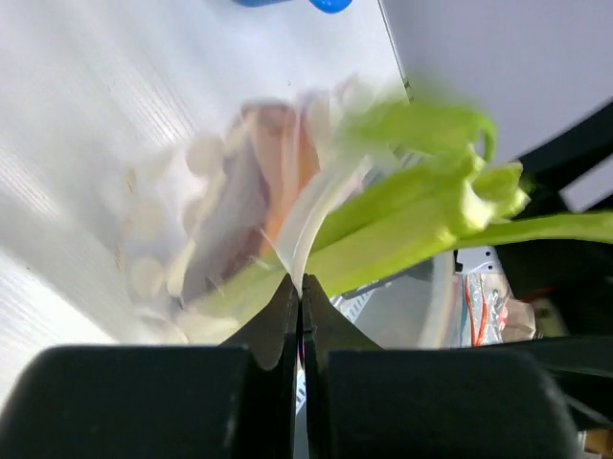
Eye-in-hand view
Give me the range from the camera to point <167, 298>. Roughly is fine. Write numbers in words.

Fifteen inches.

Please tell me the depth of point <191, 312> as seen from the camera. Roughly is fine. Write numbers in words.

Fifteen inches.

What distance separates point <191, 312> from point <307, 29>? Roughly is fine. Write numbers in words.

Fifteen inches.

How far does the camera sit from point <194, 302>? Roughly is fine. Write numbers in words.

Fifteen inches.

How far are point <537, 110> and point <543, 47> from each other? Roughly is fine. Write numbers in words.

Four inches.

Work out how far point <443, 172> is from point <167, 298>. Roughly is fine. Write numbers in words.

Twelve inches.

